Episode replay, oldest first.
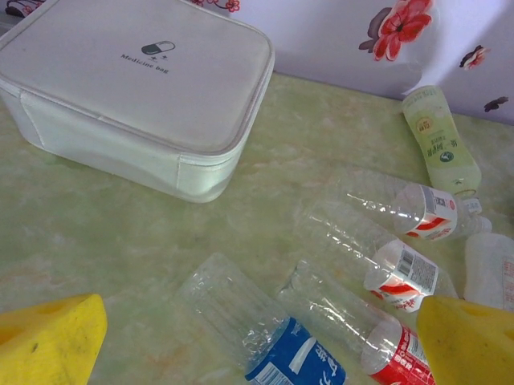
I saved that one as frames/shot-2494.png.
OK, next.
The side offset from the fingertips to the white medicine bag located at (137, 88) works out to 12.7 centimetres left.
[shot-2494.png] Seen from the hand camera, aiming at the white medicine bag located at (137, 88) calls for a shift up.
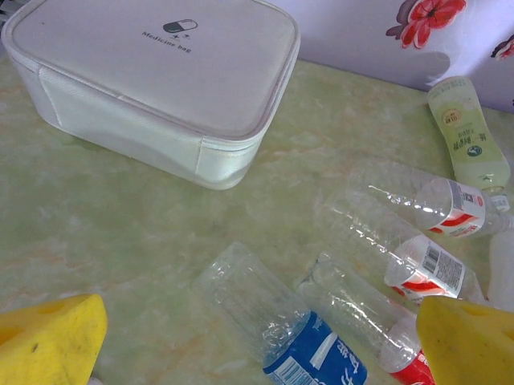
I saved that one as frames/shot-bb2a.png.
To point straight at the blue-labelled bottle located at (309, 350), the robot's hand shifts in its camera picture down.
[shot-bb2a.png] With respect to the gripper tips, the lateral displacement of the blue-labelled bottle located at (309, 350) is 3.9 centimetres right.
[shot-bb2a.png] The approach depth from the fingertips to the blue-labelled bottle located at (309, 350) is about 9.3 centimetres.
